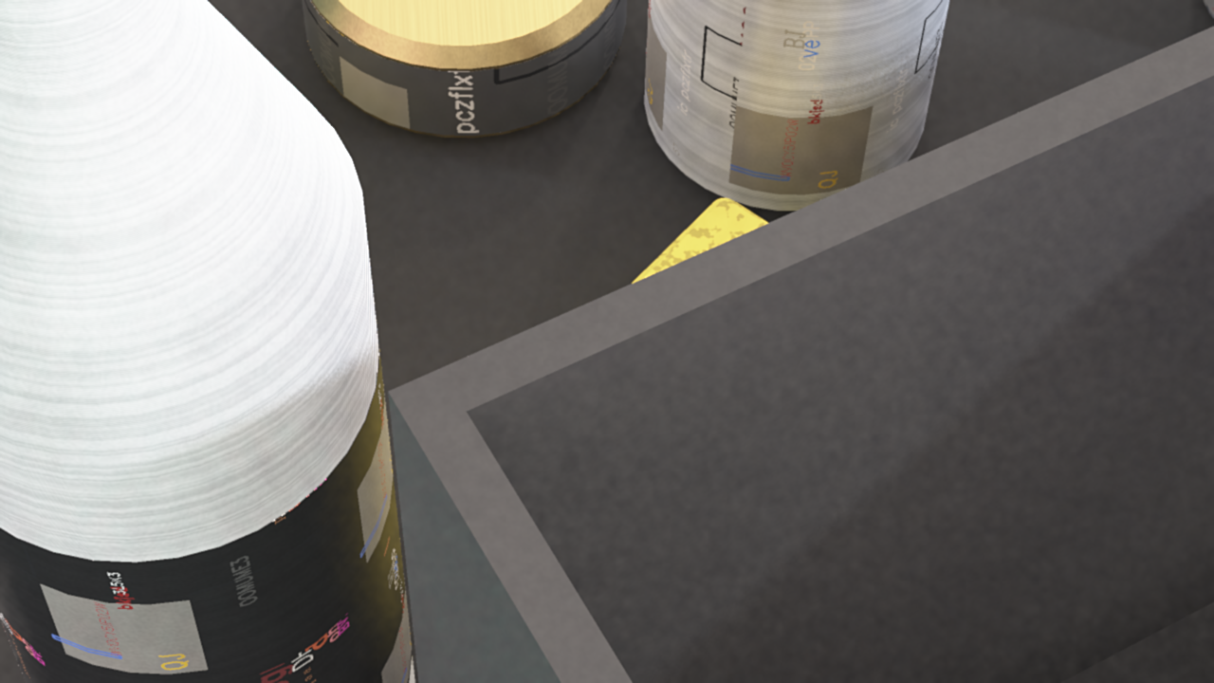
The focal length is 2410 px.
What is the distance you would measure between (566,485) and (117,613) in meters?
0.093

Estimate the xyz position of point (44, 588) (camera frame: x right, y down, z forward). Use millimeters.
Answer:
(-92, 40, 394)

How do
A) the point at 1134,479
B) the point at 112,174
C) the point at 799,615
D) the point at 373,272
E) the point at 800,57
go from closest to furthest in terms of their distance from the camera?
the point at 112,174 → the point at 799,615 → the point at 1134,479 → the point at 800,57 → the point at 373,272

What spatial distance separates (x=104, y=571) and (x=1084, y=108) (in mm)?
168

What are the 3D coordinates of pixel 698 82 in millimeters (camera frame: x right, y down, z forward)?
(22, -62, 575)

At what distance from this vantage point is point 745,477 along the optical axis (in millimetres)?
371

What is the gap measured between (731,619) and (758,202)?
206 mm

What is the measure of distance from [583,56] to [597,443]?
284mm

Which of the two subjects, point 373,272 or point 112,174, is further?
point 373,272

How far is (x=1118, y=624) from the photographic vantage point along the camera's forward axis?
52.2 centimetres

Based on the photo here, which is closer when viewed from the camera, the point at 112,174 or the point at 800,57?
the point at 112,174

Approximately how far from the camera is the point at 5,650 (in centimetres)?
53.6

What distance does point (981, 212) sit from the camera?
344mm

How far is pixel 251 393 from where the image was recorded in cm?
35.4

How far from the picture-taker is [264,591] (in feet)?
1.308

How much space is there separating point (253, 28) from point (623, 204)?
113 mm

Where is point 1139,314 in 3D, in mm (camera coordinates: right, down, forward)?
(88, -4, 400)

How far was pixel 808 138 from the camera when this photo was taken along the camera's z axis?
57.7cm

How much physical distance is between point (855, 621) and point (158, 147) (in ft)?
0.570

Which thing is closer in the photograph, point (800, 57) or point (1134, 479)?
point (1134, 479)

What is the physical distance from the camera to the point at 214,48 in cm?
33.6

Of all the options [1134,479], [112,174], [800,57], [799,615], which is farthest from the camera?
[800,57]

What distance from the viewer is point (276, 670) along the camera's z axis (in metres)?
0.422
